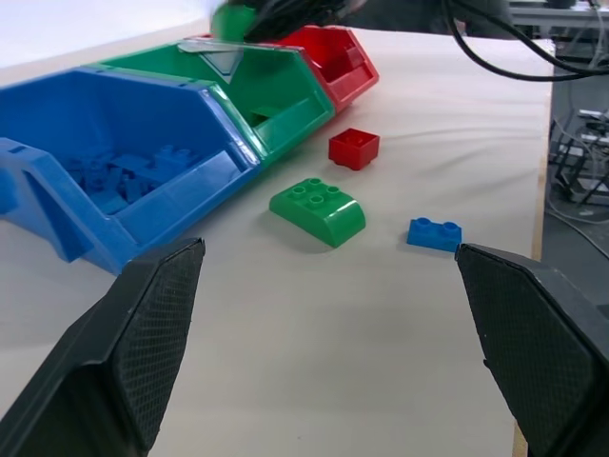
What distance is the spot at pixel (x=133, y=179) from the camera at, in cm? 27.7 cm
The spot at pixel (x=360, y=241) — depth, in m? 0.243 m
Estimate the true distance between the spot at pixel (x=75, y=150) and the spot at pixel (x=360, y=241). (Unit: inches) 9.3 in
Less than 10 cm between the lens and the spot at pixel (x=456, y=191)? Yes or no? No
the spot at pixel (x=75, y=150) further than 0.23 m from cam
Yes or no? Yes
